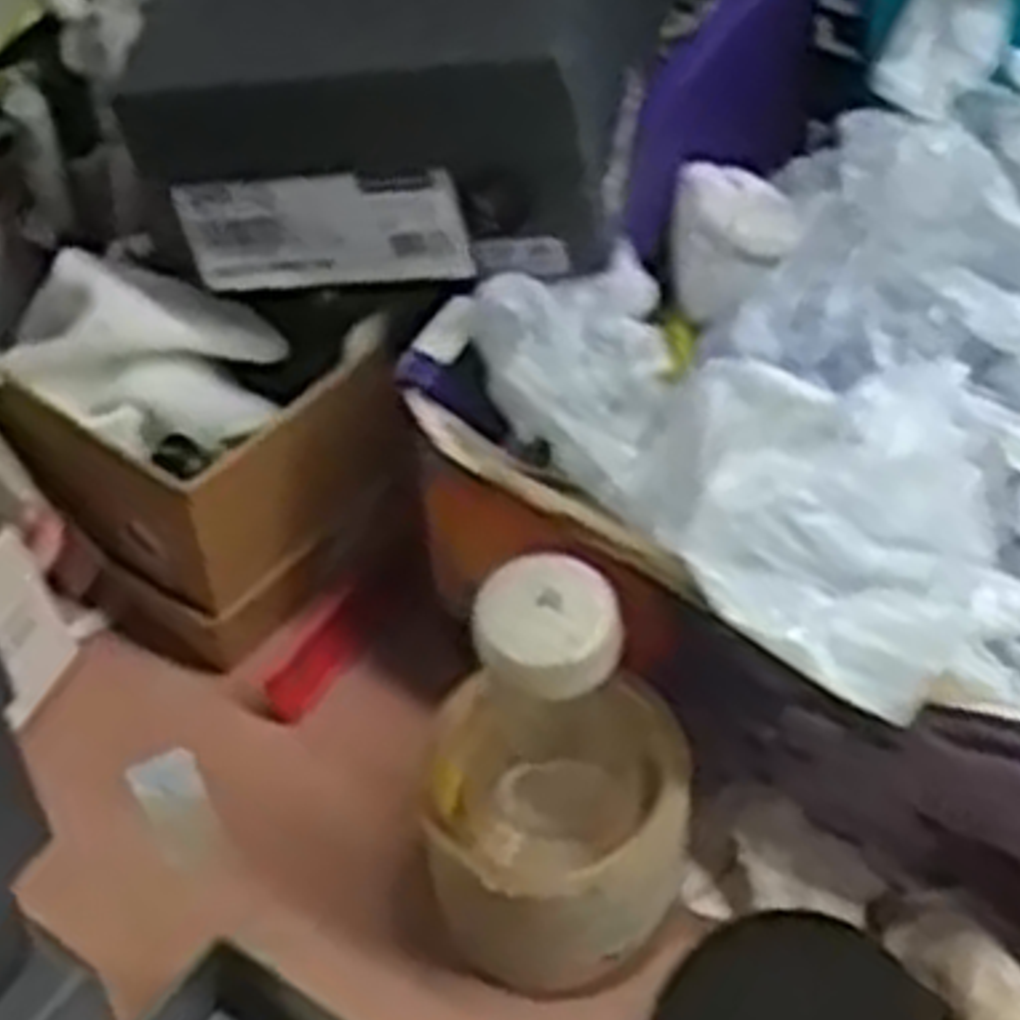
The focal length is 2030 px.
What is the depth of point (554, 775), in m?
0.61
